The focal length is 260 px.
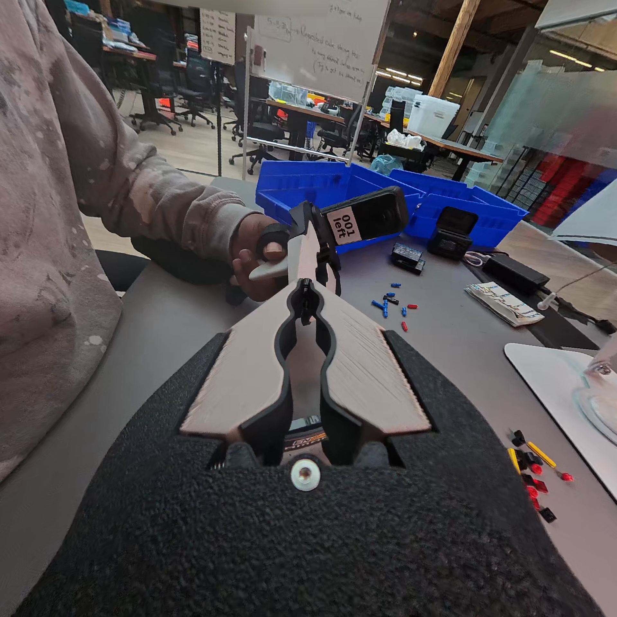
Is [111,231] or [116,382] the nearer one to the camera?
[116,382]

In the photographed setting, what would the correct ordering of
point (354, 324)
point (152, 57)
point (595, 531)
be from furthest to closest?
point (152, 57) → point (595, 531) → point (354, 324)

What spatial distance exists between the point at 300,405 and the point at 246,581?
203 millimetres

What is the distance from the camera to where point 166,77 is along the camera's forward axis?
3550 millimetres

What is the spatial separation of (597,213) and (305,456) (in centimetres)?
41.8

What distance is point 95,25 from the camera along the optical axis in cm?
232.1

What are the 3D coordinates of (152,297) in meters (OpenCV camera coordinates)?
(-0.183, -0.013, 0.303)

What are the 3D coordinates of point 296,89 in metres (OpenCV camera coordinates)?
(-0.116, -2.053, 2.431)

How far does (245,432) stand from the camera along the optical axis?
64mm

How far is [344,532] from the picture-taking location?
4.4cm

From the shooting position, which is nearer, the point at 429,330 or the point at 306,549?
the point at 306,549

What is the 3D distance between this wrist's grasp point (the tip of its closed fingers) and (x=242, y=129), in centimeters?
377.7

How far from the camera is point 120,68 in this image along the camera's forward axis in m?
3.223

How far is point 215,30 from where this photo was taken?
5.721ft

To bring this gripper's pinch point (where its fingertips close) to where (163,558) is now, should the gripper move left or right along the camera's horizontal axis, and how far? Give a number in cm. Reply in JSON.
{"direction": "left", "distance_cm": 2.3}

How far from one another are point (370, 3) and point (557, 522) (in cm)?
272.7

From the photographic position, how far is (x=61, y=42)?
0.225 meters

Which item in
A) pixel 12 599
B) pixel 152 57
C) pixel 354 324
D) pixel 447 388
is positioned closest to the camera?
pixel 447 388

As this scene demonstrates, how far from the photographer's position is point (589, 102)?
3479 millimetres

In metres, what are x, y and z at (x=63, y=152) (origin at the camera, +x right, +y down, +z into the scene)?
(-0.210, -0.133, 0.221)

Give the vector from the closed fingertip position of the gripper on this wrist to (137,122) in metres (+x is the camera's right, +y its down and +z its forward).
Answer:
(-2.539, -2.744, 3.681)

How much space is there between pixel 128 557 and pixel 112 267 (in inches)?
18.87

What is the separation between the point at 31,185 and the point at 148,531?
0.814ft

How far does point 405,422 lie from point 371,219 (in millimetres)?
239

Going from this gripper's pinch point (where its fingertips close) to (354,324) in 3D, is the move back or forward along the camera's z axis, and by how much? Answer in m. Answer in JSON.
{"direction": "back", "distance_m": 0.052}

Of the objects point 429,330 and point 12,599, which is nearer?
point 12,599

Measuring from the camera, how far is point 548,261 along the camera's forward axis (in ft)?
9.527
